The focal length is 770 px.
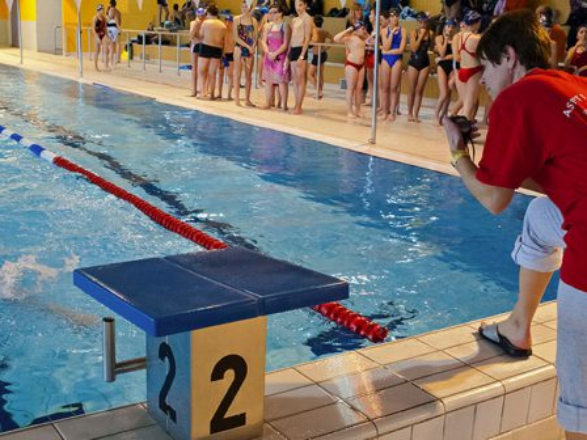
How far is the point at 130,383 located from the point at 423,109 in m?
9.34

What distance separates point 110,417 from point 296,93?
869 cm

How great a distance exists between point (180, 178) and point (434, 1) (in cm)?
939

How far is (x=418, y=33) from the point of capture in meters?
9.29

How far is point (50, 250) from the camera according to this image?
441 centimetres

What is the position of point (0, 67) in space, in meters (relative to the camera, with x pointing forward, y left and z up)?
(18.52, 7.11, 3.71)

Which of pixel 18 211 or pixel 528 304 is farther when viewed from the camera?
pixel 18 211

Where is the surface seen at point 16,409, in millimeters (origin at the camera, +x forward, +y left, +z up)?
(2719, 987, -674)

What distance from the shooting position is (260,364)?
1.88 m

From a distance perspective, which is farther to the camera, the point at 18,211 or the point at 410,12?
the point at 410,12

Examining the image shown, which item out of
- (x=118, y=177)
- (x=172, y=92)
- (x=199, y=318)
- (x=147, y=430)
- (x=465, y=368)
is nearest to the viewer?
(x=199, y=318)

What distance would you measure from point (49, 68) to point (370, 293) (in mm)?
15873

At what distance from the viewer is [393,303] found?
3.90 m

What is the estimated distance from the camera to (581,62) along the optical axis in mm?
8801

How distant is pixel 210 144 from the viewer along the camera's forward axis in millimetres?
8150

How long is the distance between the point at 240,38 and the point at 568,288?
32.3 ft

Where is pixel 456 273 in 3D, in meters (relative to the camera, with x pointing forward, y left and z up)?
(4.41, -0.93, -0.30)

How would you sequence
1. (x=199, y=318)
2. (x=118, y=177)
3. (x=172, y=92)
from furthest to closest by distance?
1. (x=172, y=92)
2. (x=118, y=177)
3. (x=199, y=318)

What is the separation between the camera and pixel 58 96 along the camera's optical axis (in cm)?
1247

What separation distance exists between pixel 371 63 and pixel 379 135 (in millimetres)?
2524

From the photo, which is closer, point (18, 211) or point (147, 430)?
point (147, 430)

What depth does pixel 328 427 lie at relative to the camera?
1990 mm

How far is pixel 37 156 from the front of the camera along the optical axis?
23.6 feet
